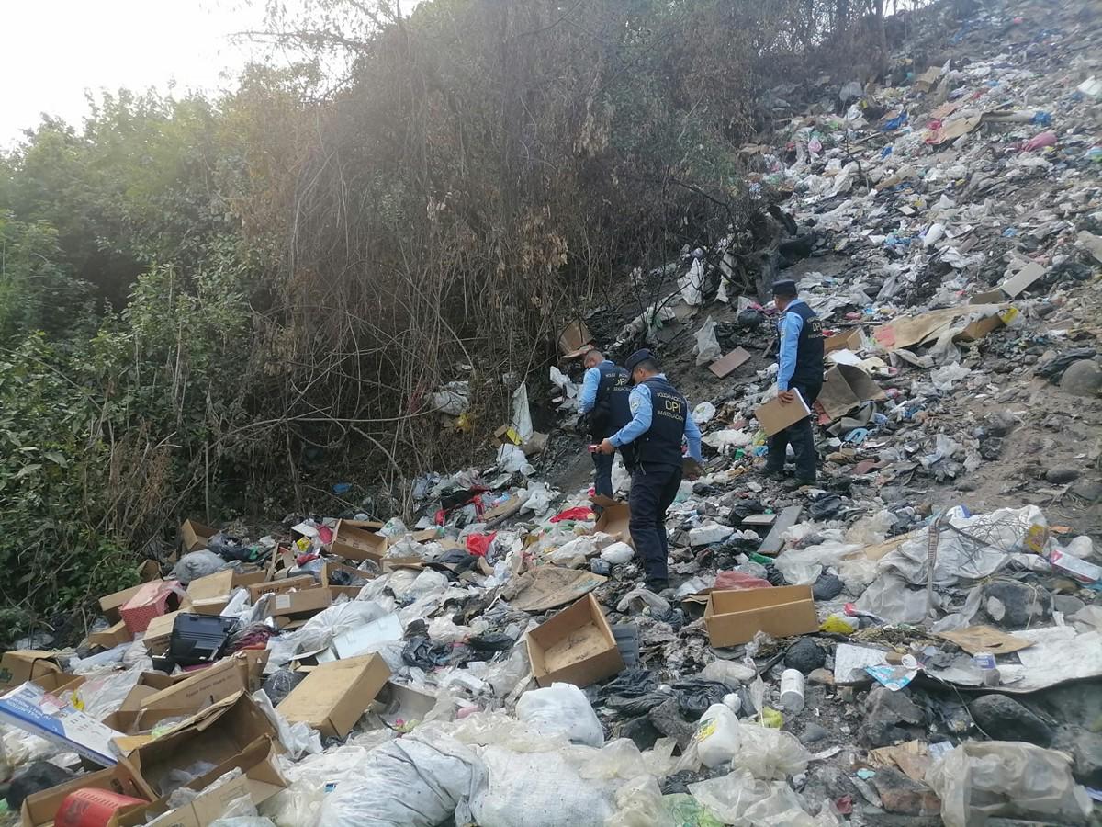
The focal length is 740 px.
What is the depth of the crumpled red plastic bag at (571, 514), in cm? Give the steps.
Edges: (550, 518), (593, 515)
True size ≈ 35.3 cm
Size in the image = √((593 − 550)² + (518 − 515)²) = 43 px
Distance = focal length × true size ÷ size in the image = 740 × 35.3 ÷ 43 = 607.5 cm
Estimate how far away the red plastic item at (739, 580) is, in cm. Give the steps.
Edges: (713, 585), (772, 586)
True size ≈ 32.6 cm
Size in the image = √((772 − 713)² + (586 − 585)²) = 59 px
Distance = focal length × true size ÷ size in the image = 740 × 32.6 ÷ 59 = 408.9 cm
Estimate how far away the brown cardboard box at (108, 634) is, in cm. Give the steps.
Edges: (87, 643), (128, 630)
True size ≈ 30.8 cm
Size in the image = √((128 − 87)² + (643 − 630)²) = 43 px
Distance = focal length × true size ÷ size in the image = 740 × 30.8 ÷ 43 = 530.0 cm
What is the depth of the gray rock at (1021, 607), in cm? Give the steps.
Edges: (982, 605), (1051, 604)
True size ≈ 29.8 cm
Size in the image = √((1051 − 982)² + (605 − 604)²) = 69 px
Distance = focal length × true size ÷ size in the image = 740 × 29.8 ÷ 69 = 319.6 cm
